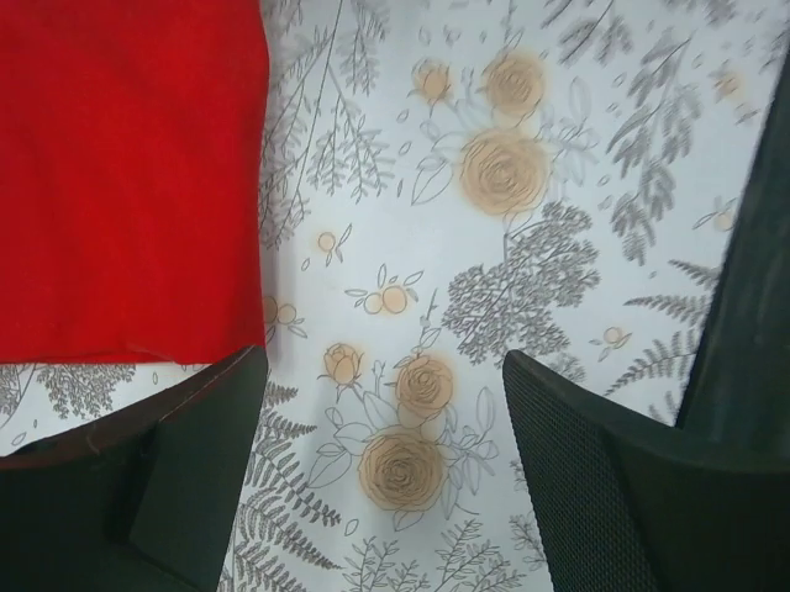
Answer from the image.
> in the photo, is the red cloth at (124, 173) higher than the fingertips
Yes.
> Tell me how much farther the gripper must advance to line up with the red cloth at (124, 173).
About 10.0 cm.
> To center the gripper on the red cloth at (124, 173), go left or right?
Left.
